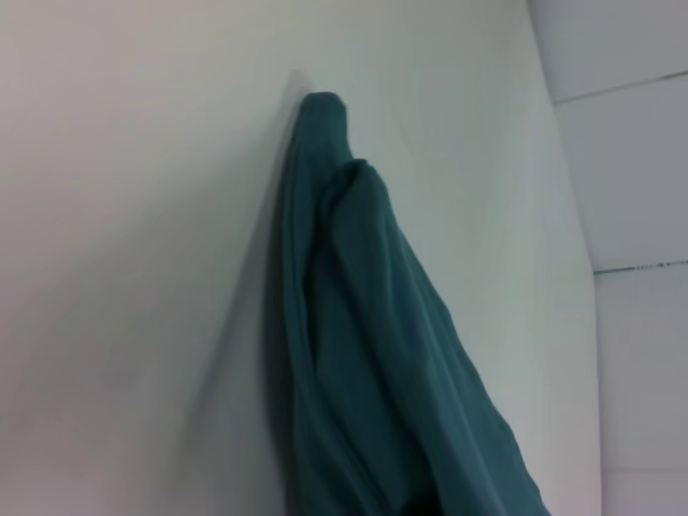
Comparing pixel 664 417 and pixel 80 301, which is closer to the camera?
pixel 80 301

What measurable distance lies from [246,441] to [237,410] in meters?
0.011

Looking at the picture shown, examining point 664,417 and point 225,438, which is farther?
point 664,417

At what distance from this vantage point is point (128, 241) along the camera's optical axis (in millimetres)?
178

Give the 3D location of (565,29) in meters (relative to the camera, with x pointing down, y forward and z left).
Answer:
(-0.316, 0.895, -0.310)

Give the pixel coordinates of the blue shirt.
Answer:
[366, 343]

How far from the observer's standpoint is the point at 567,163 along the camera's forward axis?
3.421 feet

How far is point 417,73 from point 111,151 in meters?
0.292

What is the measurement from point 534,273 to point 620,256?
52.4 centimetres

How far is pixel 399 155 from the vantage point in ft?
1.247

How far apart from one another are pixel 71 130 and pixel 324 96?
144mm

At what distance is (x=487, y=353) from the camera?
498 millimetres

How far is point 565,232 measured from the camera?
951 millimetres

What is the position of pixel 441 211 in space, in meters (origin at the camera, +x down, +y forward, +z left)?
(-0.035, 0.439, -0.070)

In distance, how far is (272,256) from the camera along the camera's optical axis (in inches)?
9.54

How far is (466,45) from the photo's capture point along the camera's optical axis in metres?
0.555

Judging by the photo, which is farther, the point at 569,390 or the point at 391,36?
the point at 569,390

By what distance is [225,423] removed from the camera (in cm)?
20.6
